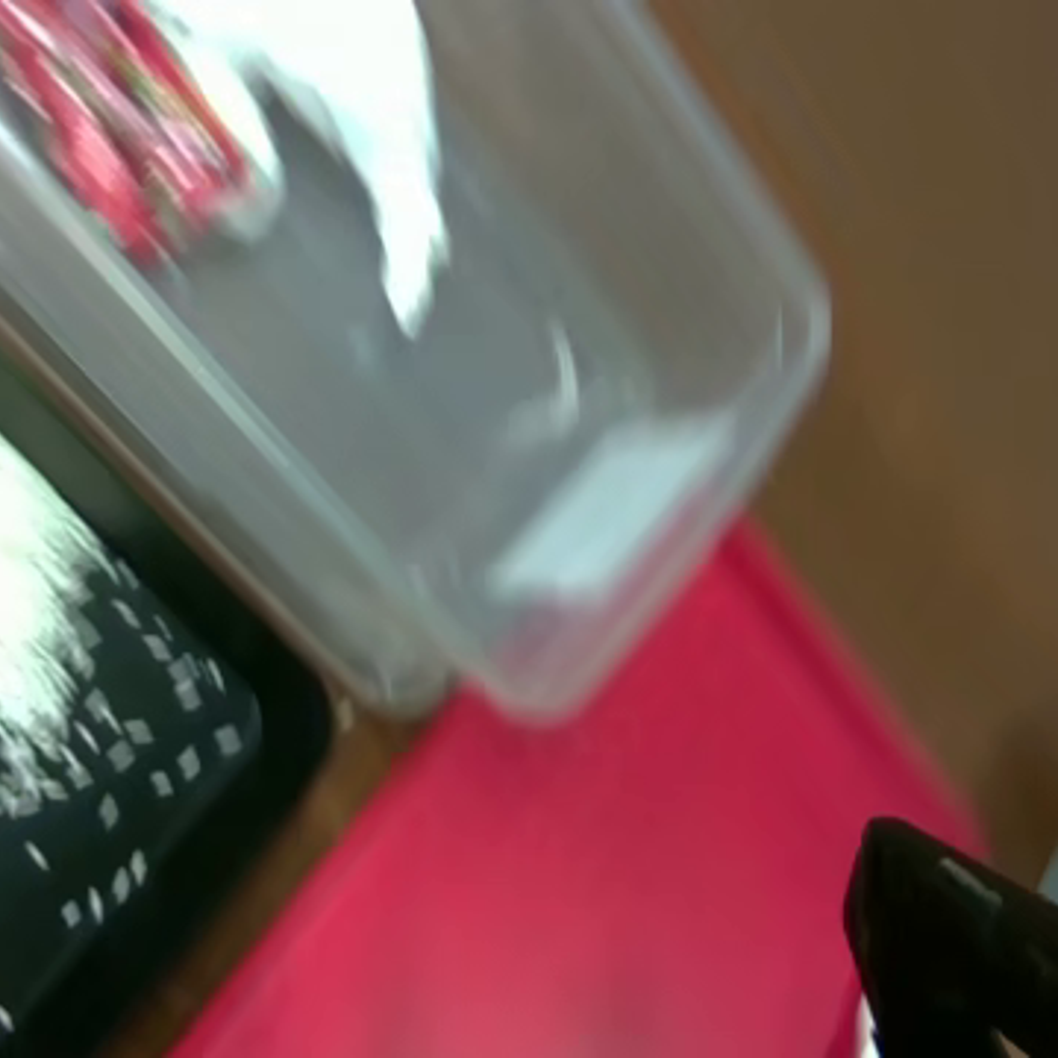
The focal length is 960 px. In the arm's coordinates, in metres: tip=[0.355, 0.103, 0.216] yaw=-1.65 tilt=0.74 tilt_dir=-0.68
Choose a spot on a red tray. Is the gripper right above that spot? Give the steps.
Red tray: pixel (571, 900)
Going straight down, the gripper lands at: (57, 729)
Error right in the image ≈ 0.195 m
Error up in the image ≈ -0.071 m
Image right, in the arm's axes = (cos(yaw), sin(yaw)) = (cos(-1.65), sin(-1.65)) = (-0.079, -0.997)
Image up, in the arm's axes = (-sin(yaw), cos(yaw)) = (0.997, -0.079)
Move = error right × image right + error up × image up = 0.195 × (-0.079, -0.997) + (-0.071) × (0.997, -0.079) = (-0.086, -0.189) m
Goal = tip + move = (0.355, 0.103) + (-0.086, -0.189) = (0.269, -0.086) m
Length of the move = √((-0.086)² + (-0.189)²) = 0.208 m
Lined up (within 0.02 m)? 0.208 ≥ 0.02, so no
